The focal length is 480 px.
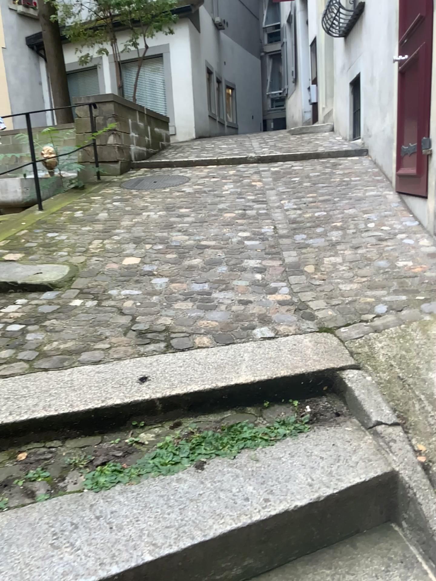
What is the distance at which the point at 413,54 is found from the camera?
3203 mm

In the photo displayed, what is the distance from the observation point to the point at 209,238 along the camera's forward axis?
10.7ft

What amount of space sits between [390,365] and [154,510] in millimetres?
1013

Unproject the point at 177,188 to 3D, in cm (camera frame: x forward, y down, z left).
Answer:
(460, -91, 38)

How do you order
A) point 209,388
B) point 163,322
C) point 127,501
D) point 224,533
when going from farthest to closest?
point 163,322
point 209,388
point 127,501
point 224,533

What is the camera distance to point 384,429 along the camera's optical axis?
1490mm

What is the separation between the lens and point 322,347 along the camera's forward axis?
1.92m

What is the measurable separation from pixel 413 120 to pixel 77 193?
10.1 feet

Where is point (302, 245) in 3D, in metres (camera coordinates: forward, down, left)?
(3.01, -0.24, -0.53)

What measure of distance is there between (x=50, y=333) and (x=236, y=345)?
2.70ft

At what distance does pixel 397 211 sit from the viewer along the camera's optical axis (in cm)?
338

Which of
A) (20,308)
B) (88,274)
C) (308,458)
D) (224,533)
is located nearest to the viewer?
(224,533)

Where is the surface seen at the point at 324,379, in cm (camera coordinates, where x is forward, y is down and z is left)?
(181, 36, -40)

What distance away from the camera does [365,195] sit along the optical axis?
3.85 metres

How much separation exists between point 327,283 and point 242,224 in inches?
45.4

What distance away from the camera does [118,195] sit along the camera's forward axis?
14.8 feet

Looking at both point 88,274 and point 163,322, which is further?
point 88,274

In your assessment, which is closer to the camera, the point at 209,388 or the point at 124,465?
the point at 124,465

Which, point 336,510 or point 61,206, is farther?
point 61,206

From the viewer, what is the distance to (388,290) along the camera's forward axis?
2293 millimetres

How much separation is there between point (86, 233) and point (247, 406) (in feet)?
7.27

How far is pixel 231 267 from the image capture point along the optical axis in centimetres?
277

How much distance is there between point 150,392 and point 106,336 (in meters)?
0.50
